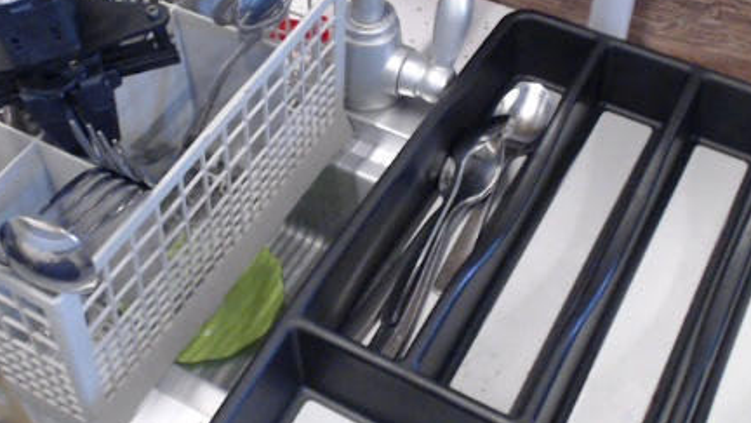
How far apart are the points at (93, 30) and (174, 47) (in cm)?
3.5
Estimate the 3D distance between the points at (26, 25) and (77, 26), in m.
0.03
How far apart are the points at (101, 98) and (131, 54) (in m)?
0.02
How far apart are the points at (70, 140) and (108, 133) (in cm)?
1.7
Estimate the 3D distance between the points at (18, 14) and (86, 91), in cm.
5.1
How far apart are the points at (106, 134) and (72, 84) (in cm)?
3.1
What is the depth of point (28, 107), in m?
0.45
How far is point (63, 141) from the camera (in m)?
0.47
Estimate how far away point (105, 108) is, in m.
0.46
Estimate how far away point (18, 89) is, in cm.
44.6
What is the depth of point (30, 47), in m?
0.43
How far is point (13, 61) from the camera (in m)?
0.43
